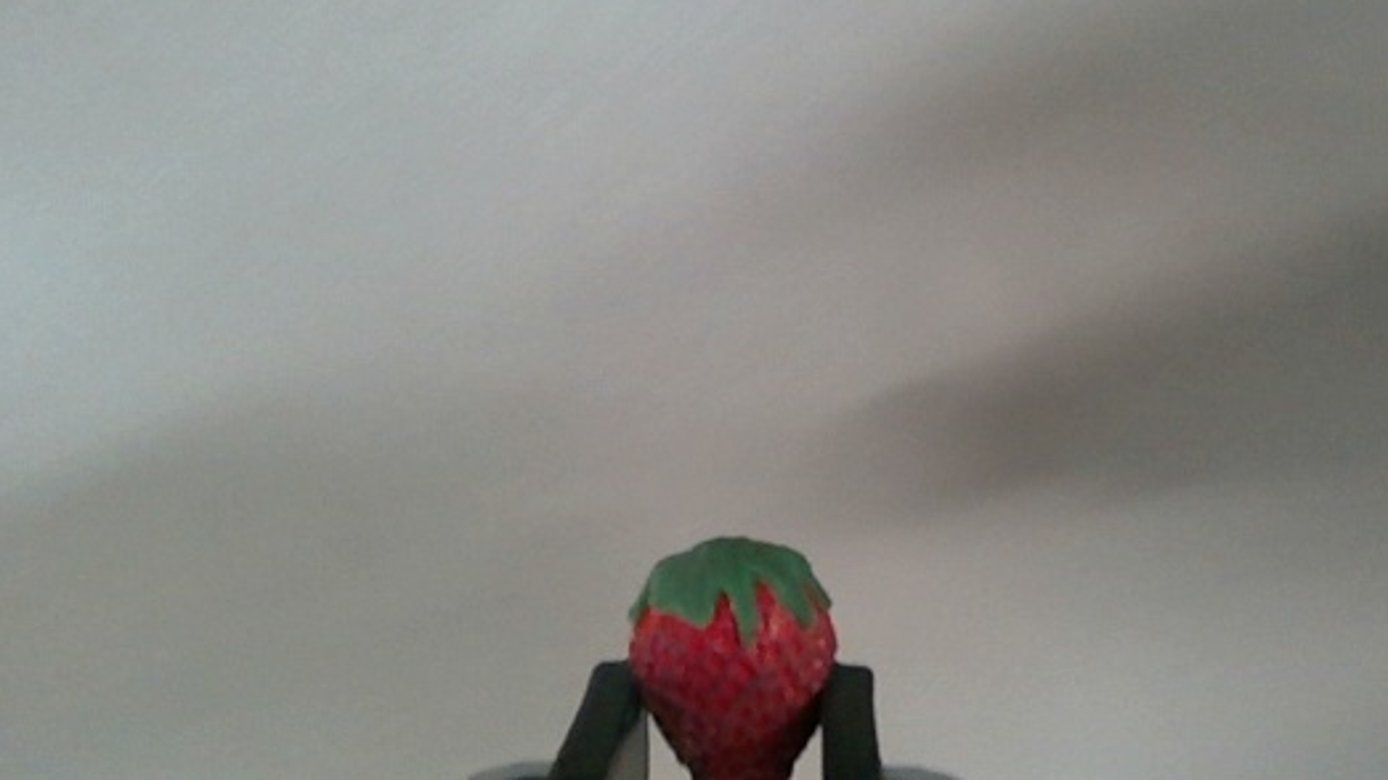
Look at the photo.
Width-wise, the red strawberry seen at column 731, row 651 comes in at 2.8 cm.
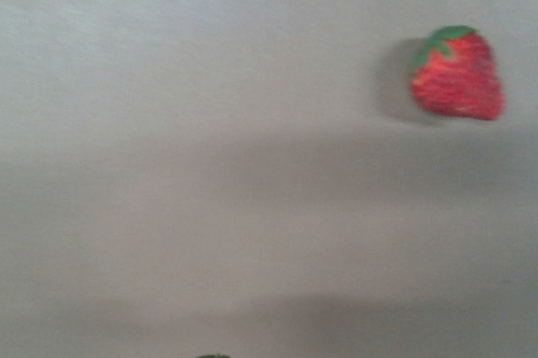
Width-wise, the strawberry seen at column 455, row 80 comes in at 3.0 cm.
